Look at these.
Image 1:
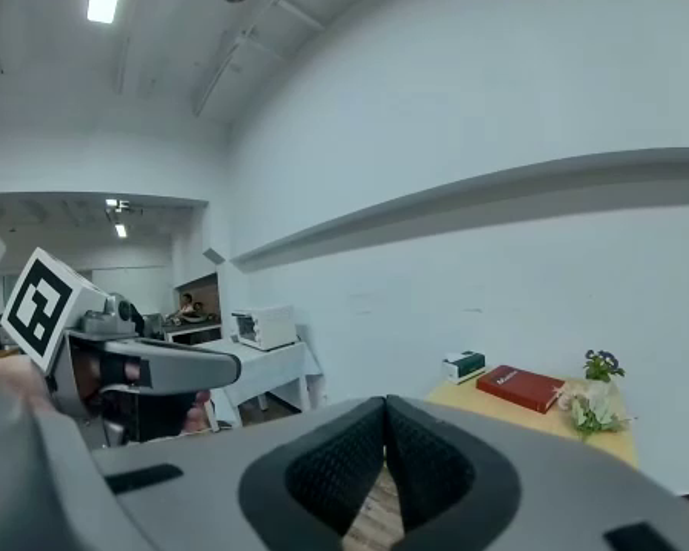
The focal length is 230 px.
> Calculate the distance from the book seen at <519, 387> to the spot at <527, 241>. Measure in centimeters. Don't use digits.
Fifty-two centimetres
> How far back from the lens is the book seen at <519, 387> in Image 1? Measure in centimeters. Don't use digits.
Fifty-three centimetres
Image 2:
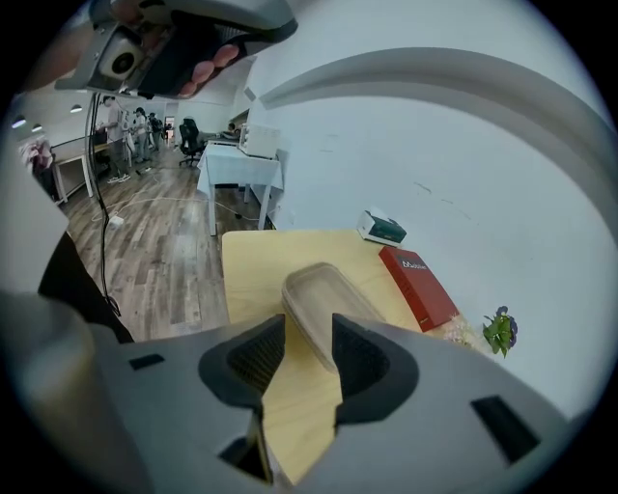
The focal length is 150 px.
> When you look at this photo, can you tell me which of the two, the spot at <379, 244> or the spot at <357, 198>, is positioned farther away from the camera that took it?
The spot at <357, 198>
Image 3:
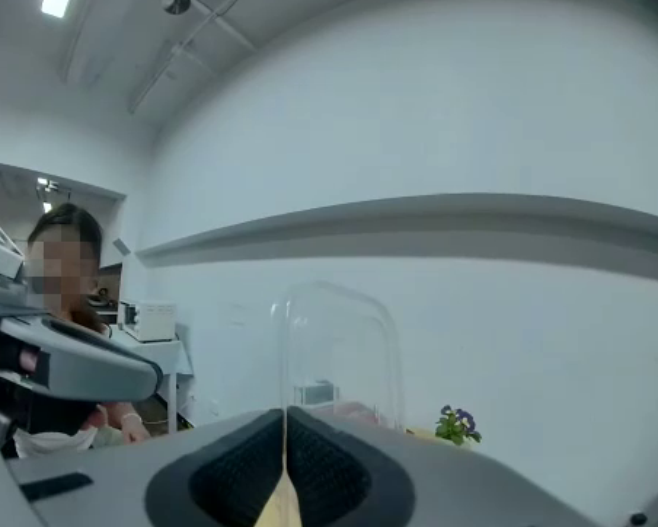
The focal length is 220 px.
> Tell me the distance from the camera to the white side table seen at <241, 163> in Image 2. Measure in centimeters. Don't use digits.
Ninety-nine centimetres
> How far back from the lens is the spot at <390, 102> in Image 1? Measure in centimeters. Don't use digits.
Ninety-three centimetres
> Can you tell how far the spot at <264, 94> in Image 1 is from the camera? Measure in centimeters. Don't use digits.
One hundred ninety-two centimetres
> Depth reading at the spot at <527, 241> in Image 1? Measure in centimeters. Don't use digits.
Sixty-eight centimetres
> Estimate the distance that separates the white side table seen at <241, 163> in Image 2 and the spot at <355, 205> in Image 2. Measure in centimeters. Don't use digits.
Ninety-two centimetres
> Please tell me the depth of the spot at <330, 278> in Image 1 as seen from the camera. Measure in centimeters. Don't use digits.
One hundred forty-five centimetres
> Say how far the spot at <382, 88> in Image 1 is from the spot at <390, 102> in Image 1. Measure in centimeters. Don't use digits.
Twelve centimetres
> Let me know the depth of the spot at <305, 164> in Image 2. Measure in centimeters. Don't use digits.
One hundred centimetres
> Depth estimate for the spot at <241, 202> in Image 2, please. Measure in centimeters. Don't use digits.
One hundred ninety-seven centimetres
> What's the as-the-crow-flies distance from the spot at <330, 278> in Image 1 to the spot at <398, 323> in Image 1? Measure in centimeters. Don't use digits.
Fifty-four centimetres
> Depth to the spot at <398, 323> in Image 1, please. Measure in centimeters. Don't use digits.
One hundred eleven centimetres
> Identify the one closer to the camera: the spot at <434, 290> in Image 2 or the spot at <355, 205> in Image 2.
The spot at <434, 290> in Image 2
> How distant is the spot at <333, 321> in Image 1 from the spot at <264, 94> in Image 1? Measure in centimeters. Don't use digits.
Two hundred twenty centimetres
